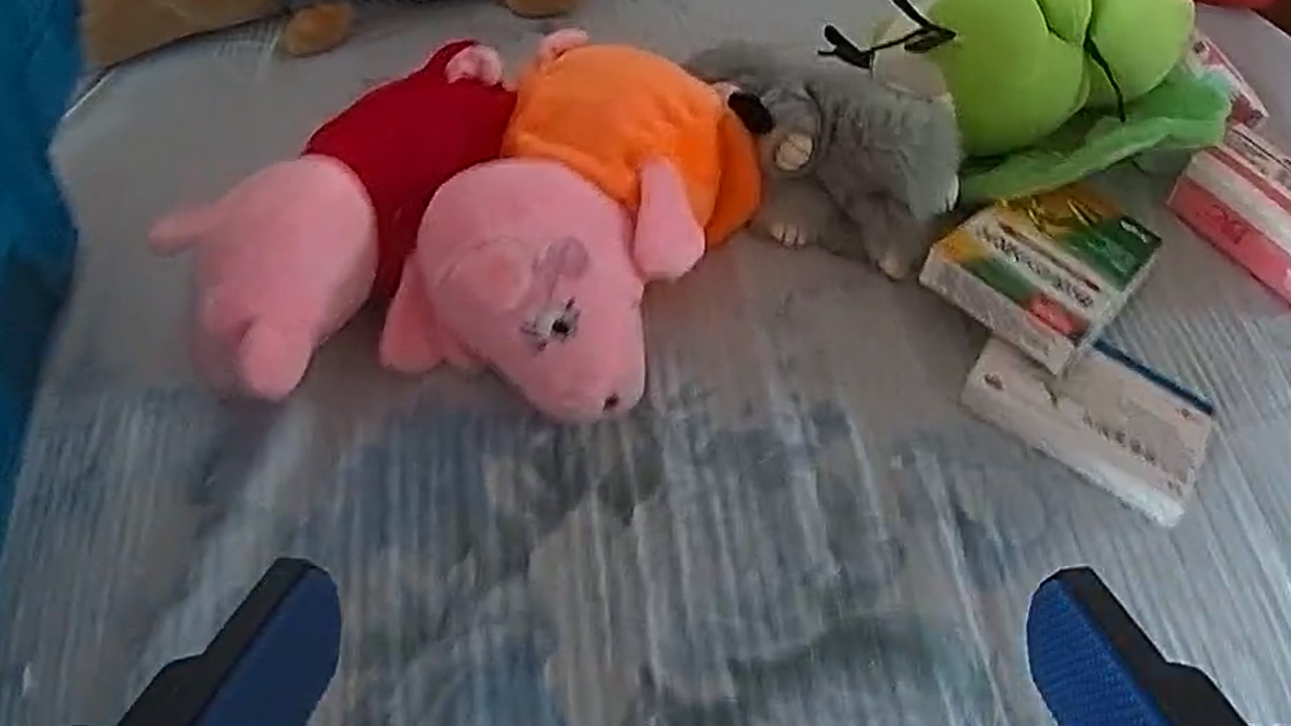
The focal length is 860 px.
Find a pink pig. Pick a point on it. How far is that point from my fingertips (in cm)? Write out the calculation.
Where the fingertips would meet: pixel (672, 551), depth ≈ 13.1 cm
Pink pig: pixel (525, 278), depth ≈ 33.8 cm
Ahead = object depth - fingertip depth = 33.8 - 13.1 = 20.7 cm
Right of the fingertips ≈ -5.8 cm
Down from the fingertips ≈ -5.3 cm
Total distance = √(ahead² + right² + down²) = √(20.7² + (-5.8)² + (-5.3)²) = 22.1 cm
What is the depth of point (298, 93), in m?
0.527
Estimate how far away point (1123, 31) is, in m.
0.427
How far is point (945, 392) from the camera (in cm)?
38.9
